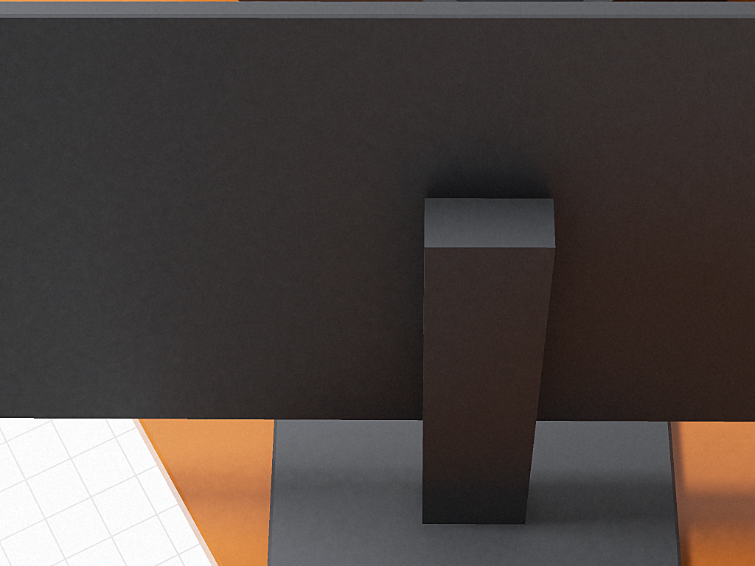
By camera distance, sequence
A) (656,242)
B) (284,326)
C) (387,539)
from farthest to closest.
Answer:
(387,539) → (284,326) → (656,242)

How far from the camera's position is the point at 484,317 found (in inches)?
34.25

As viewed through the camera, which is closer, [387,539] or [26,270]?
[26,270]

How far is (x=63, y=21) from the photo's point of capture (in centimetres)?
74.3

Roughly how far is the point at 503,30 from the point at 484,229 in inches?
4.37

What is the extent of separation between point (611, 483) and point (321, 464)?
15.8 centimetres

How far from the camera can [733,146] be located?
31.66 inches

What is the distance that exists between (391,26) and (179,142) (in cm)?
11.5

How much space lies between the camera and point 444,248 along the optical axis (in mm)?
824

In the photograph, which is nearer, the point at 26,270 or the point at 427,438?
the point at 26,270

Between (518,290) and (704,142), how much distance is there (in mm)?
106

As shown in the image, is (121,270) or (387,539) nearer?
(121,270)

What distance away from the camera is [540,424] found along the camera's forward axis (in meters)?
1.082

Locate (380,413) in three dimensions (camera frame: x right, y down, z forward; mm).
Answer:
(2, 67, 1003)

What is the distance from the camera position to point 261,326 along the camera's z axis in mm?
931

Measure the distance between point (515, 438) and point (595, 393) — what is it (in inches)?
1.92

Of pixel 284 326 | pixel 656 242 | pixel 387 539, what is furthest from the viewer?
pixel 387 539

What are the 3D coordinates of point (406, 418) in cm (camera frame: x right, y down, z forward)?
(1.5, 7.0, 100.6)

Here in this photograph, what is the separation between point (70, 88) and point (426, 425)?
0.274 m

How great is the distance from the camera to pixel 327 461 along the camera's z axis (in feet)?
3.516

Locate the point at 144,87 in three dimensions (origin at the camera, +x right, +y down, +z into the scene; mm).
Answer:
(-93, -78, 777)

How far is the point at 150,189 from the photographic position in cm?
83.6

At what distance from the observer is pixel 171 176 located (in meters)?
0.828
